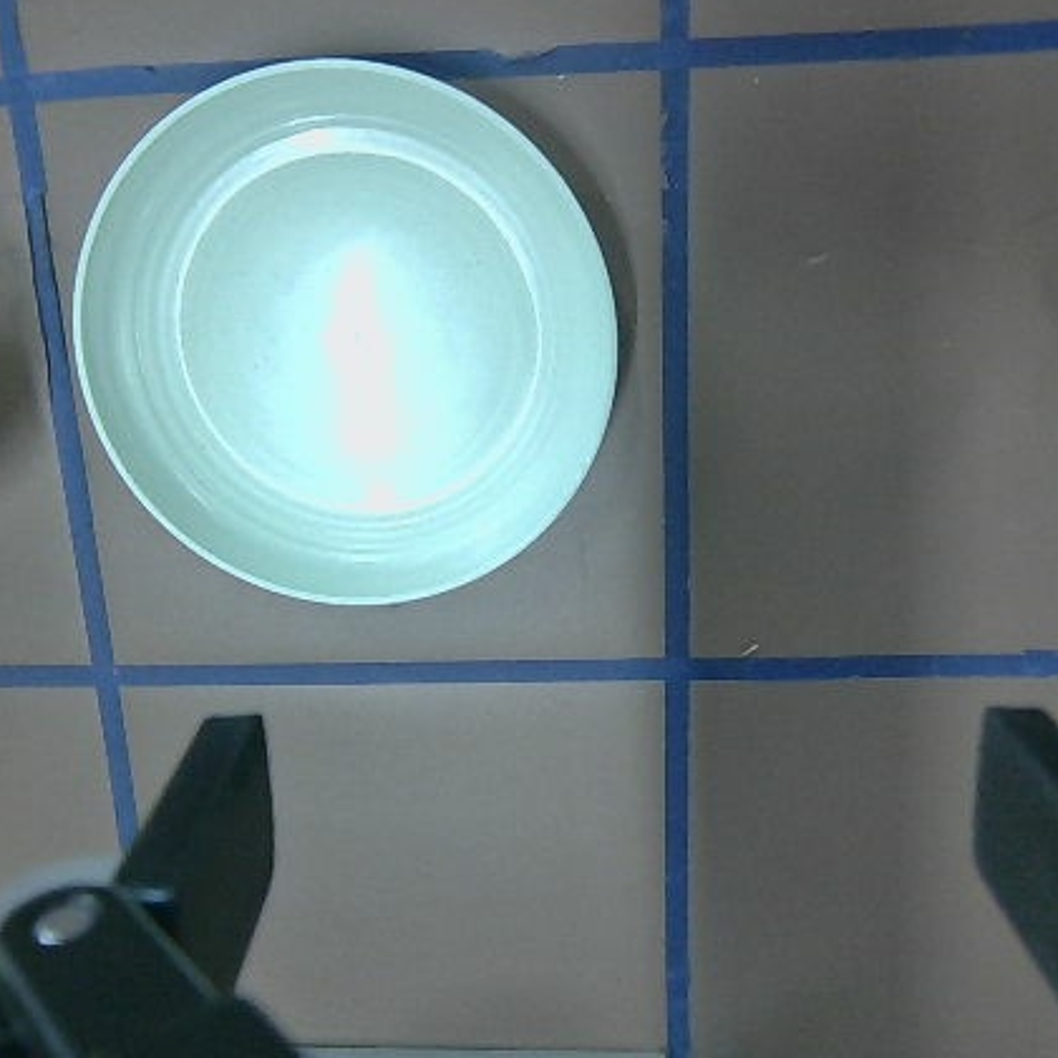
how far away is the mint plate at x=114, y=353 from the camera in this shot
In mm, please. Approximately 435 mm.
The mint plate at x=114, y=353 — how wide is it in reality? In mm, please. Probably around 195 mm.
